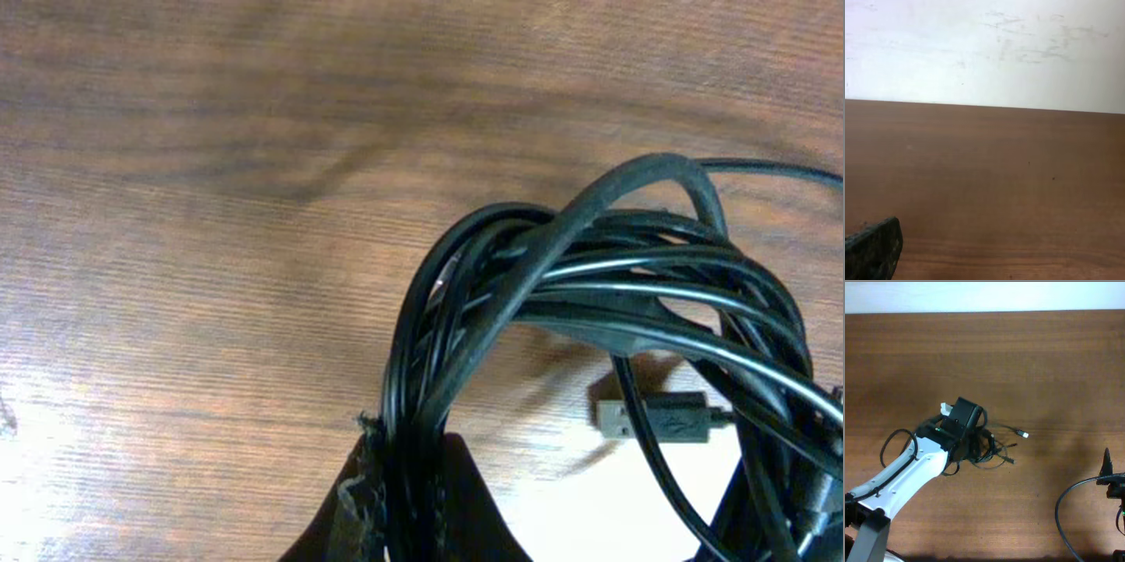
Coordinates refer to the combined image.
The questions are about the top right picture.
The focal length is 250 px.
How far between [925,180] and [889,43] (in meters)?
0.345

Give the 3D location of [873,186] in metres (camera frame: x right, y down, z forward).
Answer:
(-0.150, 0.064, 0.373)

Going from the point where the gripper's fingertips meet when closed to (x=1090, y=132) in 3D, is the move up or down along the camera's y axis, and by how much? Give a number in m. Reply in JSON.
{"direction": "up", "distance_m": 0.050}

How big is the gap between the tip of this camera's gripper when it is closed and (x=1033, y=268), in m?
0.194

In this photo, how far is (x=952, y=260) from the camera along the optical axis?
271mm

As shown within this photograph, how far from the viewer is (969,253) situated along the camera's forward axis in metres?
0.277

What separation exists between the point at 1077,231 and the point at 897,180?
0.259m

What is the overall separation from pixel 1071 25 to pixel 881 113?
0.450m

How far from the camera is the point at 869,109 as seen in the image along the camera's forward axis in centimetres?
59.4

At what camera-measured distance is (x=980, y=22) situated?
0.533 metres

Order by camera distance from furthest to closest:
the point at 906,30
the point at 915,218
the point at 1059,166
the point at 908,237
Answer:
the point at 906,30 → the point at 1059,166 → the point at 915,218 → the point at 908,237

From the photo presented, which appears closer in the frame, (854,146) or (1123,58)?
(854,146)

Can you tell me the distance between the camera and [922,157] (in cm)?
43.4

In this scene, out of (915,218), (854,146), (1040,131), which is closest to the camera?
(915,218)

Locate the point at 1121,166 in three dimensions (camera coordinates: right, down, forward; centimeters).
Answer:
(23.7, 4.5, 40.7)

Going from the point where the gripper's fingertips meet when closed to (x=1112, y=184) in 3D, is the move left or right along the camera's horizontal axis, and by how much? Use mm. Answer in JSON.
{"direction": "right", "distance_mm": 183}

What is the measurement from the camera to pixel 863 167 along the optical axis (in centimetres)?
41.2

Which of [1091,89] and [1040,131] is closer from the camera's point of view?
[1040,131]

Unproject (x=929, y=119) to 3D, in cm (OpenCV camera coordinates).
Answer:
(-11.4, -4.4, 55.9)

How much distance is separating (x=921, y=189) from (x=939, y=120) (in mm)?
216

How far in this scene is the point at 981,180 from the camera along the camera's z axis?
0.381m

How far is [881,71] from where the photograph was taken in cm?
60.5

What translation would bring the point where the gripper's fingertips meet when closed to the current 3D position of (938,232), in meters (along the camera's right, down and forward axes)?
(-0.067, 0.072, 0.209)

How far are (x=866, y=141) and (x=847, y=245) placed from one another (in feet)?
1.435

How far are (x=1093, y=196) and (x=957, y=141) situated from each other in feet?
0.841

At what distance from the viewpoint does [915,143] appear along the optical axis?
47.3cm
